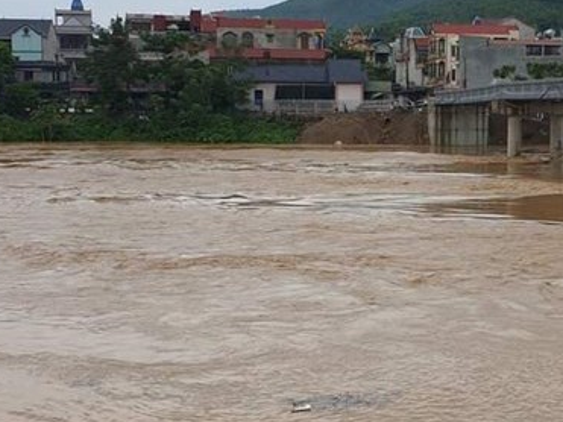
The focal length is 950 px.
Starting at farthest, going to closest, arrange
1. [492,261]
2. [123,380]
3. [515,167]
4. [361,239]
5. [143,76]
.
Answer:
[143,76] → [515,167] → [361,239] → [492,261] → [123,380]

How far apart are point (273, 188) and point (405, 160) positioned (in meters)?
20.5

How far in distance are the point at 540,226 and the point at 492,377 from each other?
13.7 metres

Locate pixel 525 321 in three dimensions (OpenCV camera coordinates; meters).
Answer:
(3.52, 1.59, 13.66)

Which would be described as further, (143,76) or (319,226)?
(143,76)

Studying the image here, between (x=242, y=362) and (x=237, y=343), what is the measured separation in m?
0.86

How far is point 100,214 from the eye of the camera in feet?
89.8

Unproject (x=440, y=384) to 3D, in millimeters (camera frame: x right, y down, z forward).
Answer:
(1789, 1949, 10676)

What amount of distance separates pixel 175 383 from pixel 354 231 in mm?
12887

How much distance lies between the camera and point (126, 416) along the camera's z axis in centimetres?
965

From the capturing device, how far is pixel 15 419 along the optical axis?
9.65m

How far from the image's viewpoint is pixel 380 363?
37.9ft

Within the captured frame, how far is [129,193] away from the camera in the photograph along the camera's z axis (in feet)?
111

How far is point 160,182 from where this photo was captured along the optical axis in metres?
38.6

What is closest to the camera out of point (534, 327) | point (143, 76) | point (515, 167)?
point (534, 327)

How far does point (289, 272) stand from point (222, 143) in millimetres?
54971

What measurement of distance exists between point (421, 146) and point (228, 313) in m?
58.4

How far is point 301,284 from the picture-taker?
651 inches

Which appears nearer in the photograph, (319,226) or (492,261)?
(492,261)

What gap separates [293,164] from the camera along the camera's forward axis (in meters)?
49.5

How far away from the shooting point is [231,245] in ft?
69.5

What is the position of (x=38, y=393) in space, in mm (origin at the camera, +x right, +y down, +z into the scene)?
(-2642, 1989, 10502)

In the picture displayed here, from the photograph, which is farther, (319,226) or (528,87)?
(528,87)
